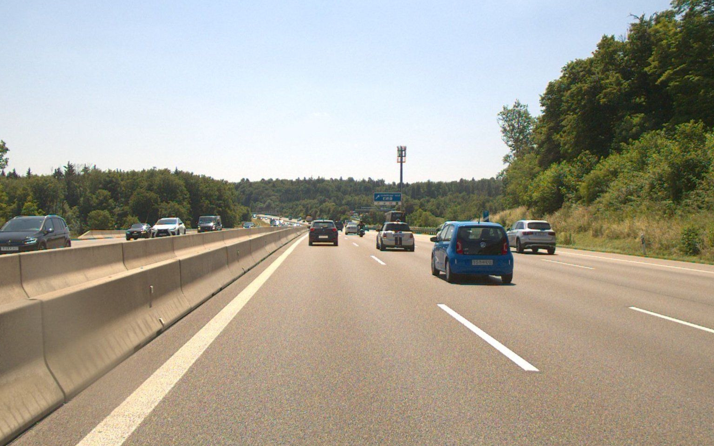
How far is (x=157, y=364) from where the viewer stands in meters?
7.74

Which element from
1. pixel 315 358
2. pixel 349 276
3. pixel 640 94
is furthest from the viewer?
pixel 640 94

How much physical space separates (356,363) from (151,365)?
2.14 m

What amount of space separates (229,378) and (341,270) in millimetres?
14531

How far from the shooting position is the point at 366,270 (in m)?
22.1

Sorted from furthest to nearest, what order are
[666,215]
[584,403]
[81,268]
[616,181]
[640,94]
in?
[640,94]
[616,181]
[666,215]
[81,268]
[584,403]

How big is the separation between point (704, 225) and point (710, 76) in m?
29.0

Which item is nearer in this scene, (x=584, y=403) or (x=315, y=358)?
(x=584, y=403)

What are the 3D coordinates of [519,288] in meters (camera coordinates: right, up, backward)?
(3.60, -1.39, -16.76)

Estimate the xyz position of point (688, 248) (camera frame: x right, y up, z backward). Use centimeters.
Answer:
(1670, -120, -3815)

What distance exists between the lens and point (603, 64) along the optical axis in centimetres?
7026

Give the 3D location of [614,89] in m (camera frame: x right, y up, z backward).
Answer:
(22.84, 11.26, -66.84)

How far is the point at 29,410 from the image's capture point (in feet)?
17.5

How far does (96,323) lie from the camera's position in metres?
7.34

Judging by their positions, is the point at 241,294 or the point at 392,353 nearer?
the point at 392,353

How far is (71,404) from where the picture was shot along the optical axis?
19.9 ft

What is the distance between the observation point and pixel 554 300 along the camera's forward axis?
47.1ft

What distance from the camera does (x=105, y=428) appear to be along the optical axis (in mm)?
5445

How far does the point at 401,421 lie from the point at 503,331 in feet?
15.8

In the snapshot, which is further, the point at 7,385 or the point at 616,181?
the point at 616,181

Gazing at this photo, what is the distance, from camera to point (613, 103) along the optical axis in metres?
70.2

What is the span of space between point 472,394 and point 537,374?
1.14 metres

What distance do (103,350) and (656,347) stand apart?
21.1 feet
